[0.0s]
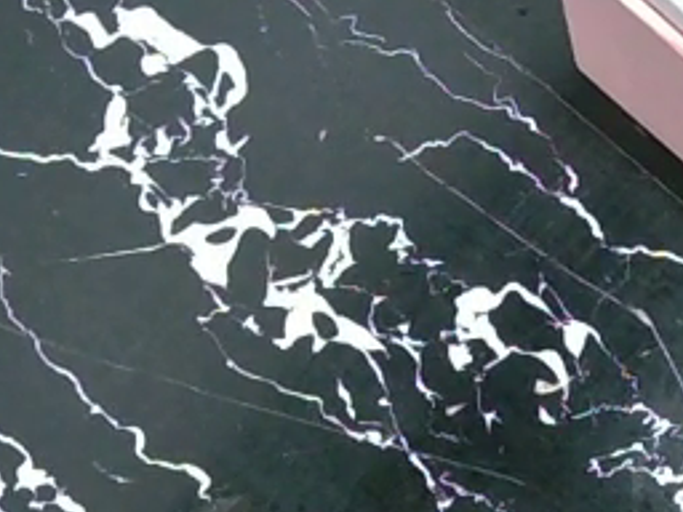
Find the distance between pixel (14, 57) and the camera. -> approximately 0.364 meters
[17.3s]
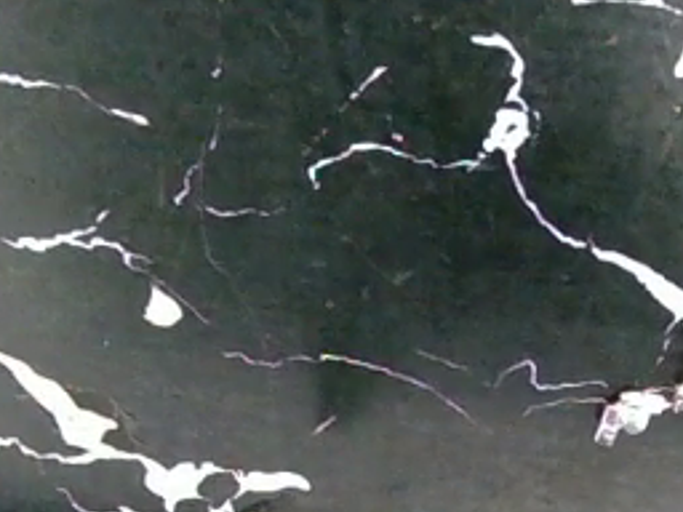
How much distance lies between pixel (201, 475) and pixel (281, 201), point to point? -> approximately 0.050 meters
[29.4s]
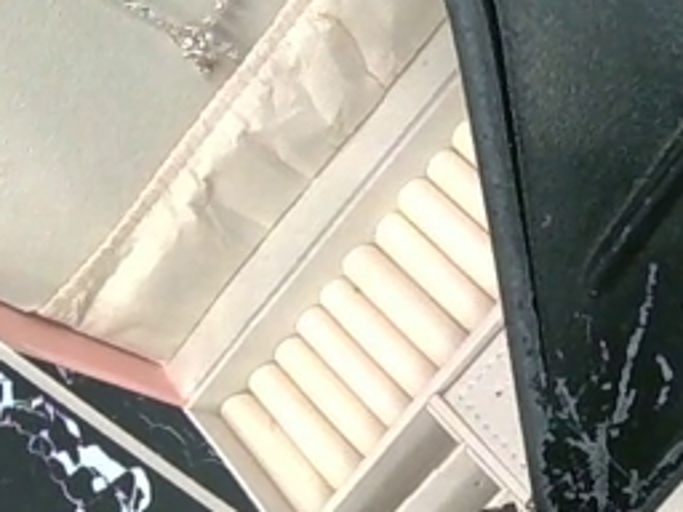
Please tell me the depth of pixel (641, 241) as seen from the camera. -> approximately 0.118 meters
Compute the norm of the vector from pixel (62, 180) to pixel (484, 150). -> approximately 0.235 meters
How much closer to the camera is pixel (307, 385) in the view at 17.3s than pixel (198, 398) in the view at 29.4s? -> 0.203 meters
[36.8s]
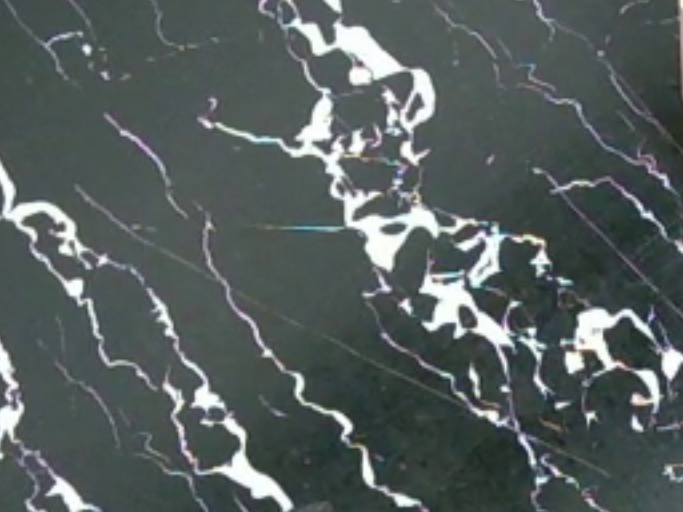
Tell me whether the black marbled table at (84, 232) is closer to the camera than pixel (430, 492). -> no
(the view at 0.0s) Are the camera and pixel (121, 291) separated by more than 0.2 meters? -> yes
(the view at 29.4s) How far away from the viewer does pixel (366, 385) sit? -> approximately 0.349 meters
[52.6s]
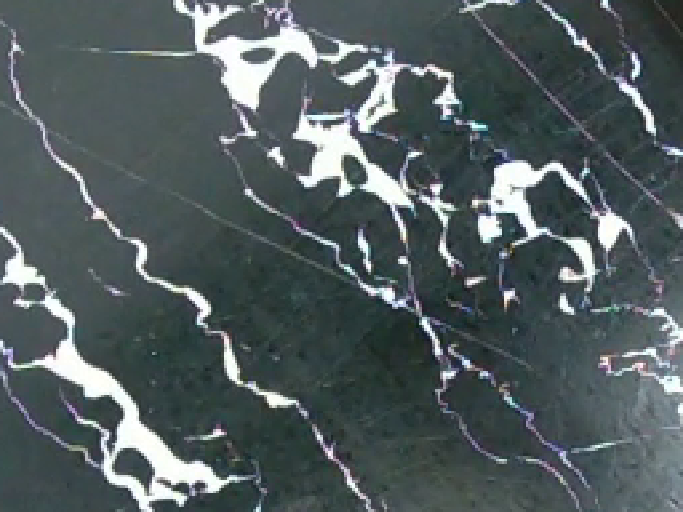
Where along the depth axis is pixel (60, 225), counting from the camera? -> approximately 0.325 meters
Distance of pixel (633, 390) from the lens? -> approximately 0.282 meters
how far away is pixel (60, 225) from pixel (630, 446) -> approximately 0.177 meters
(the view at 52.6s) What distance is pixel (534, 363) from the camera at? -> approximately 0.289 meters
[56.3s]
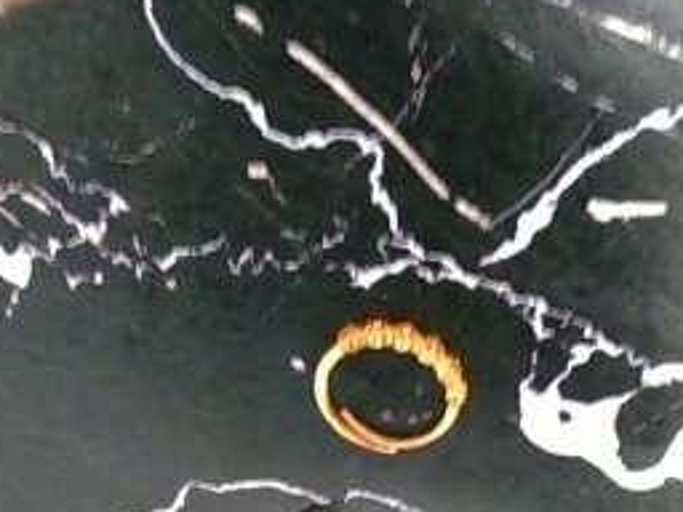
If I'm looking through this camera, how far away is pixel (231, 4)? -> approximately 0.147 meters
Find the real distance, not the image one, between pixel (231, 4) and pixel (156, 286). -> approximately 0.043 meters
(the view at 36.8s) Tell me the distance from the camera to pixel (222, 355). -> approximately 0.399 meters
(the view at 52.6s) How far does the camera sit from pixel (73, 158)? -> approximately 0.326 meters
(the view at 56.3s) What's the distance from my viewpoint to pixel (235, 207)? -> approximately 0.156 meters
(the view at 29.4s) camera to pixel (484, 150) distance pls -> approximately 0.117 meters
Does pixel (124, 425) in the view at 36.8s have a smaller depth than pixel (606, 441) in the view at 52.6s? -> no
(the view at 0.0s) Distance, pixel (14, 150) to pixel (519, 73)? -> approximately 0.161 meters
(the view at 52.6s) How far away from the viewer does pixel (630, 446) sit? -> approximately 0.280 meters
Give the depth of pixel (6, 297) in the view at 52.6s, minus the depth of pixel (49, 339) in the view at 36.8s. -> -0.097 meters
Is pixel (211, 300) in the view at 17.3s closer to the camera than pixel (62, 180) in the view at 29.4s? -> yes
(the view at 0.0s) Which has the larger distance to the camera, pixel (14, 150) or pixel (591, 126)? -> pixel (14, 150)
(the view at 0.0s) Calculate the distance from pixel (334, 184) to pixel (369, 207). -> approximately 0.013 meters
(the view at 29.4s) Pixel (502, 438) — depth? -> approximately 0.307 meters
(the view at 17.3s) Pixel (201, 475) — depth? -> approximately 0.172 meters
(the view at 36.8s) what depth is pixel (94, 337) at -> approximately 0.418 meters
